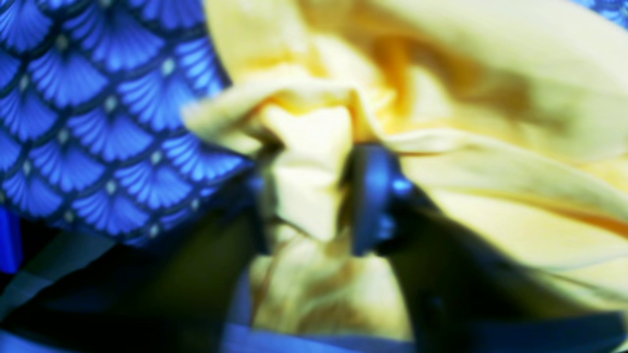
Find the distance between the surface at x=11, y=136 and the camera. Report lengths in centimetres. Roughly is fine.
I'd estimate 9 cm.

